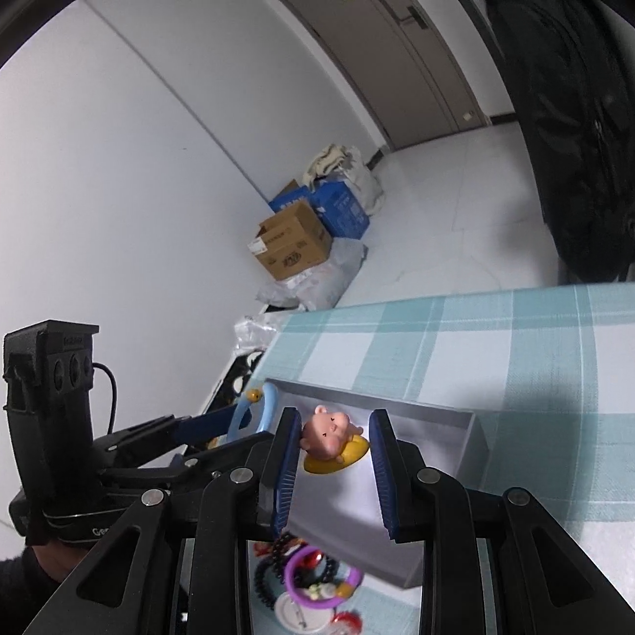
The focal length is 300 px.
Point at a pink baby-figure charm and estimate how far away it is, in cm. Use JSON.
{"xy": [327, 433], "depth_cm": 11.3}
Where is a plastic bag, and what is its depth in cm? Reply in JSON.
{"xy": [319, 287], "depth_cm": 110.0}
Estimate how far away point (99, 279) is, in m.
0.761
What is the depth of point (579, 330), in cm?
18.0
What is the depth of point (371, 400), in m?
0.191
